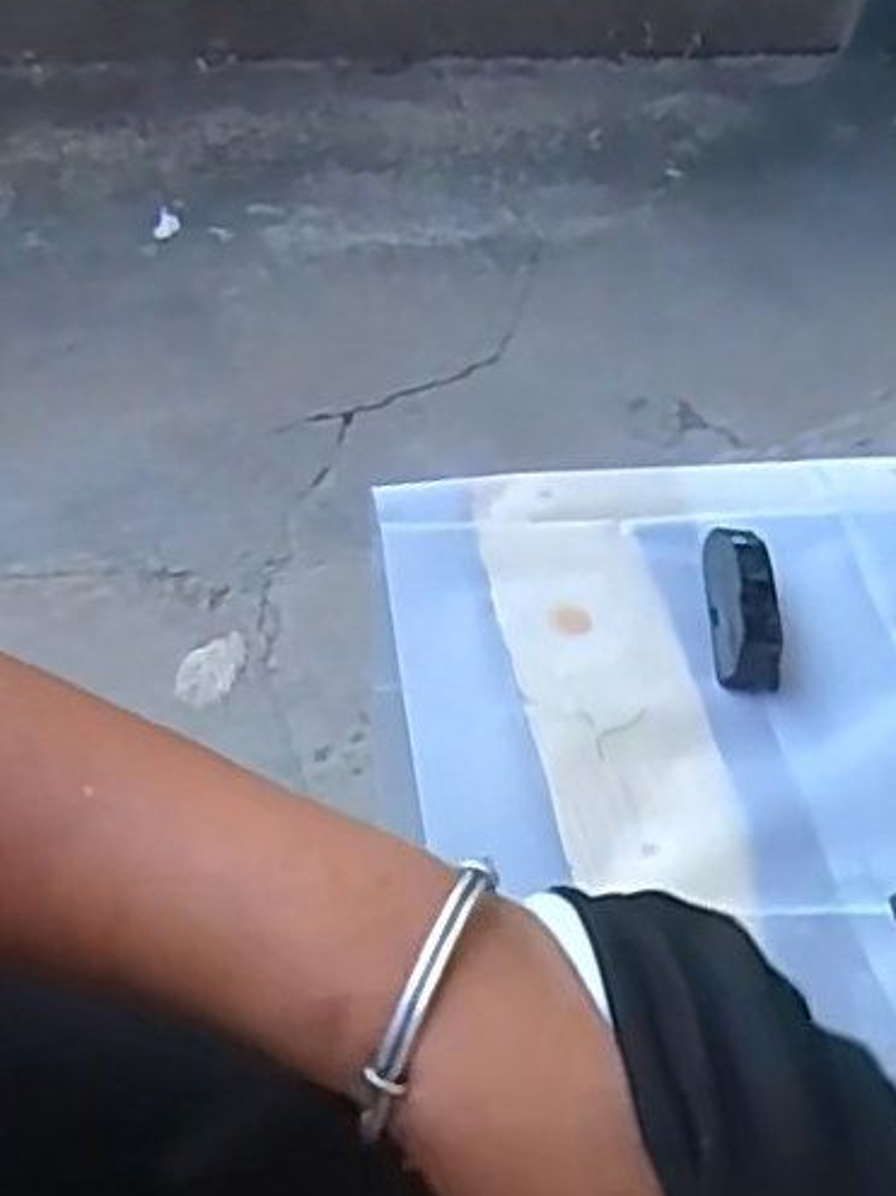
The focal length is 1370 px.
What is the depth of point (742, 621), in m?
0.498
